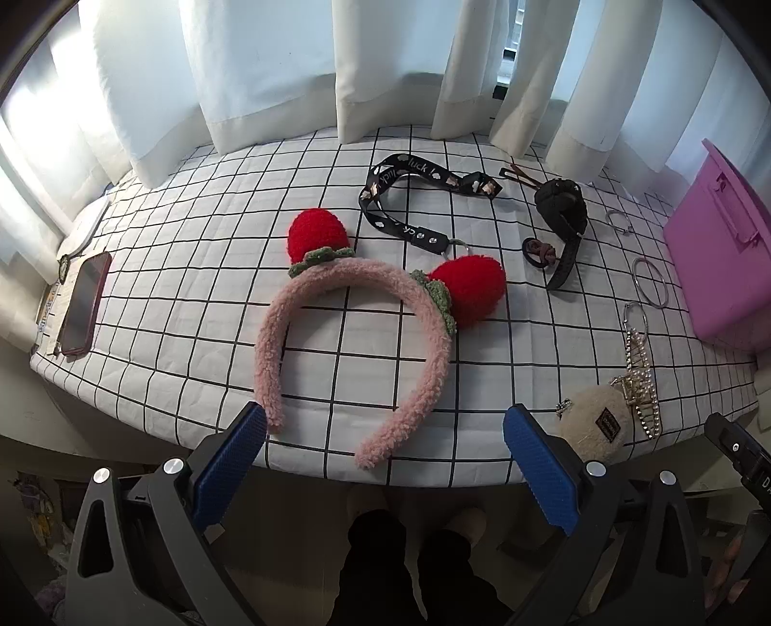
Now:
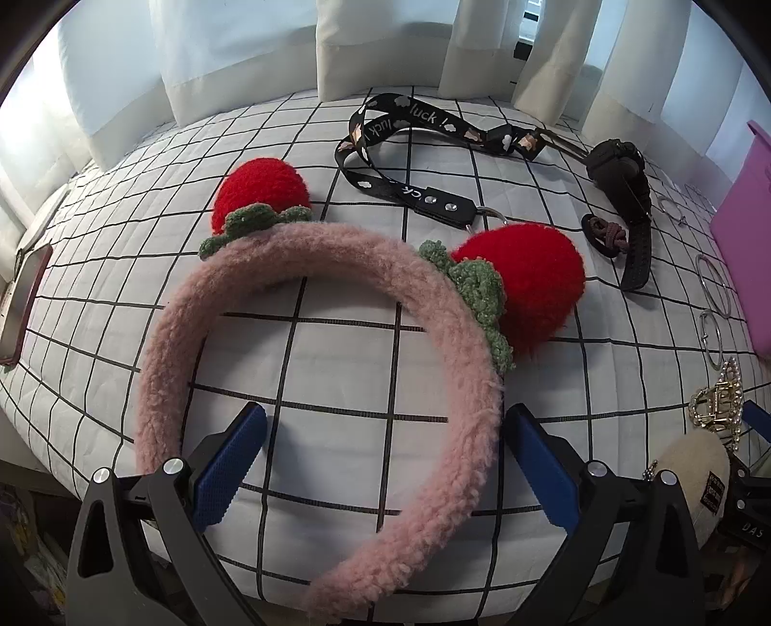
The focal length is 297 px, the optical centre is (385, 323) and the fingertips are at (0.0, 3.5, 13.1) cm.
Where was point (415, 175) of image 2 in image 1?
[411, 216]
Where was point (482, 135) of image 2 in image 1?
[459, 181]
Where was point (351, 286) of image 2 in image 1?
[375, 291]
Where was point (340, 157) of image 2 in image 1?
[363, 203]
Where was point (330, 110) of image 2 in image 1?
[349, 154]
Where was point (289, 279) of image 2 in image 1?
[340, 287]
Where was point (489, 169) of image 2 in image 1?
[461, 207]
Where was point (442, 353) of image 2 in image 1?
[423, 325]
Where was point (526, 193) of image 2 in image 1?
[485, 225]
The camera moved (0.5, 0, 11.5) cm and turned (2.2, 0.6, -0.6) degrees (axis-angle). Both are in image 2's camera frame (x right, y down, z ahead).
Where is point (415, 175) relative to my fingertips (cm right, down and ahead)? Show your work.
Same point in image 1: (411, 216)
Lens distortion: too large to triangulate
Depth by eye ≈ 17.7 cm
Right of the camera ≈ 2.0 cm
Down from the camera ≈ -9.7 cm
From the fingertips = (right, down, depth) - fingertips = (2.0, -9.7, 17.7) - (0.0, 3.5, 13.1) = (2.0, -13.2, 4.6) cm
Between the fingers? no
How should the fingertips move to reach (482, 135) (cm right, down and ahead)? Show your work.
Same point in image 1: (459, 181)
Lens distortion: too large to triangulate
Depth by eye ≈ 18.7 cm
Right of the camera ≈ 7.6 cm
Down from the camera ≈ -14.6 cm
From the fingertips = (right, down, depth) - fingertips = (7.6, -14.6, 18.7) - (0.0, 3.5, 13.1) = (7.6, -18.1, 5.6) cm
Between the fingers? no
